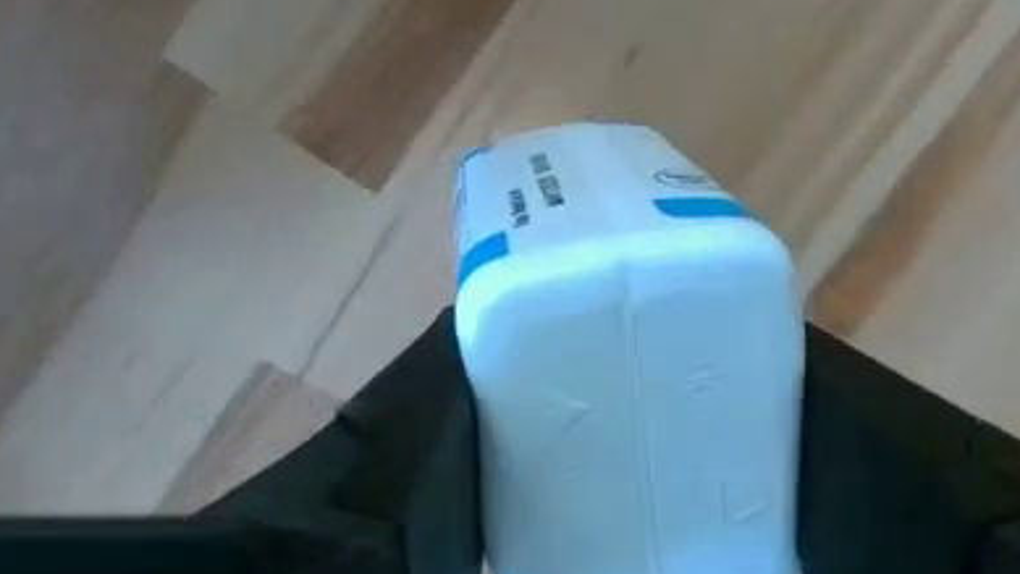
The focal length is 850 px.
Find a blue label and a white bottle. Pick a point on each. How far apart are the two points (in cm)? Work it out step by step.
Blue label: at (685, 208), depth ≈ 9.1 cm
White bottle: at (627, 300), depth ≈ 8.3 cm
Gap across the image ≈ 1.1 cm
Depth gap = 9.1 − 8.3 = 0.8 cm
Distance = √(gap across the image² + depth gap²) = √(1.1² + 0.8²) = 1.4 cm
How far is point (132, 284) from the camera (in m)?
0.157
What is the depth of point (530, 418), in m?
0.086
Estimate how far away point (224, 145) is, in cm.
15.3
